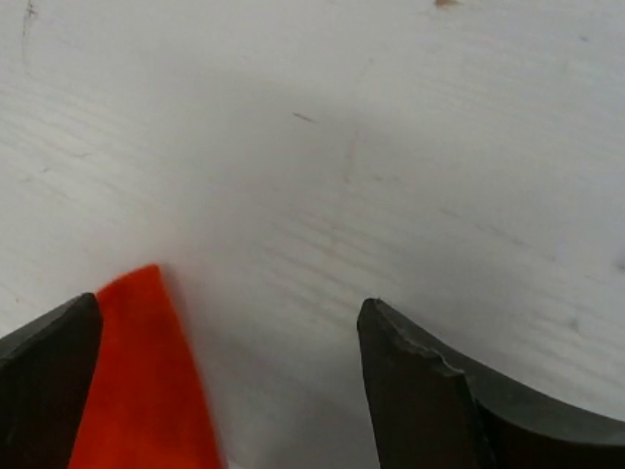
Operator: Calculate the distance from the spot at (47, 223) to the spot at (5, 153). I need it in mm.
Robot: 30 mm
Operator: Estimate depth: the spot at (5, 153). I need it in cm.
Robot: 18.2 cm
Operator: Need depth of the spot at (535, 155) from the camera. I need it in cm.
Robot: 15.2 cm
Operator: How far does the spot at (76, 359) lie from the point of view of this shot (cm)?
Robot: 12.8 cm
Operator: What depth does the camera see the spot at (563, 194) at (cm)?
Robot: 14.9 cm
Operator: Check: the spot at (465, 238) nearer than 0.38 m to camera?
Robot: yes
